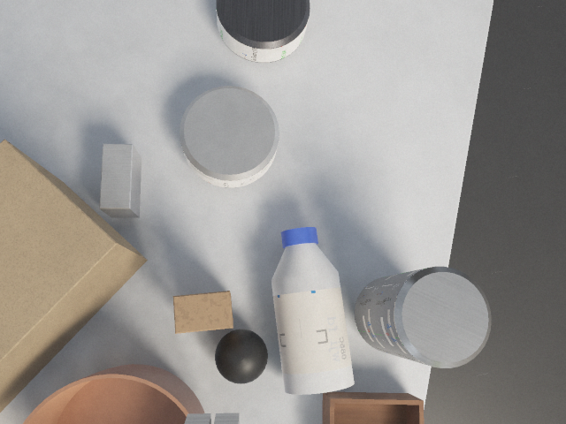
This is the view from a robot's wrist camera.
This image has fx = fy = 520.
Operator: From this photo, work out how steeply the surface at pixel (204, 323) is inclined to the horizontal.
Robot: 0°.
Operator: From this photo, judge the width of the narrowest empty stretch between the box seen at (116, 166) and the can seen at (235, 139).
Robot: 0.037 metres.
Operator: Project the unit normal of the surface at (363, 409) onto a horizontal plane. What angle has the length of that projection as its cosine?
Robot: 90°.
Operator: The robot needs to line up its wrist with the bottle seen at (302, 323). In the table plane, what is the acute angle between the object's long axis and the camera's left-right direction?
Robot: 83°.
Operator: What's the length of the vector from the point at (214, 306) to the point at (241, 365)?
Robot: 0.076 metres.
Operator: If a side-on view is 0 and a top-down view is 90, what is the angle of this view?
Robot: 78°.
